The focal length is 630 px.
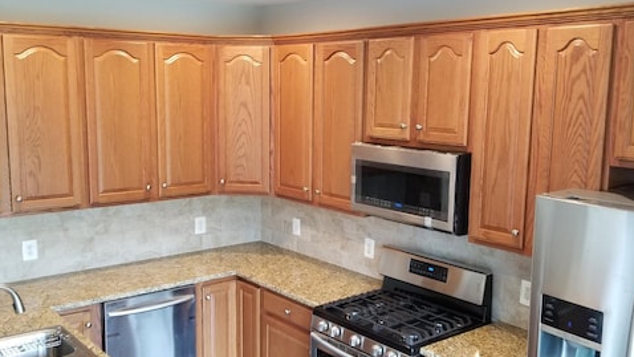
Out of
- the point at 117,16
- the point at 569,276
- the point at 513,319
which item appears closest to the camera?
the point at 569,276

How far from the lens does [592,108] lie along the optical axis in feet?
7.86

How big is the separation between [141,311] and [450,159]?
1.94 metres

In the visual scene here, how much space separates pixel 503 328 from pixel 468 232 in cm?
53

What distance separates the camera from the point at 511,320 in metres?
3.08

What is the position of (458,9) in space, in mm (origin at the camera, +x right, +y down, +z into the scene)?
(716, -855, 3224)

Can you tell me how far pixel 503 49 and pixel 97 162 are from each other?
2.22 meters

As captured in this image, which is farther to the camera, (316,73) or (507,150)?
(316,73)

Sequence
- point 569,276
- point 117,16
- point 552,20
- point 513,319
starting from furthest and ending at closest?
1. point 117,16
2. point 513,319
3. point 552,20
4. point 569,276

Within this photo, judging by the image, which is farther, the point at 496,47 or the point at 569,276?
the point at 496,47

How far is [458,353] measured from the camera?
2.72 m

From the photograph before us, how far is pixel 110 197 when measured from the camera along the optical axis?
3.59 meters

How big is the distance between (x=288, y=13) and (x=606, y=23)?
235cm

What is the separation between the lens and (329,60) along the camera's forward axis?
11.5 feet

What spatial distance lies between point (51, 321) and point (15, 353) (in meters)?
0.24

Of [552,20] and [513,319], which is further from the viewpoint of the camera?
[513,319]

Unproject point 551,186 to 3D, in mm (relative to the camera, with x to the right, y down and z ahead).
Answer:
(941, 32, 2555)

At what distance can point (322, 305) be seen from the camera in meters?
3.32

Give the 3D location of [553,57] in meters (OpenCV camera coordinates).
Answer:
(0.93, -0.47, 2.50)

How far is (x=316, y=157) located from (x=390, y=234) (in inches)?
24.6

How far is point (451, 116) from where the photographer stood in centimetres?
291

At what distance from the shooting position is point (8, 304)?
10.5 feet

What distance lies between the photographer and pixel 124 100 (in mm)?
3565
